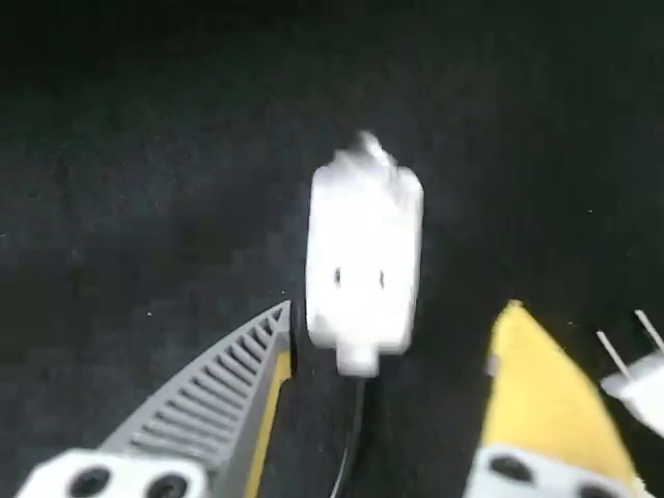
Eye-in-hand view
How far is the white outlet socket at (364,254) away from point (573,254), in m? 0.063
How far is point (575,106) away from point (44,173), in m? 0.165
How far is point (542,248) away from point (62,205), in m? 0.148
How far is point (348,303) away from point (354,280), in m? 0.006
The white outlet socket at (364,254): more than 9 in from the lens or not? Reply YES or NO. NO
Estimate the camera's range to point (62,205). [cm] 15.1
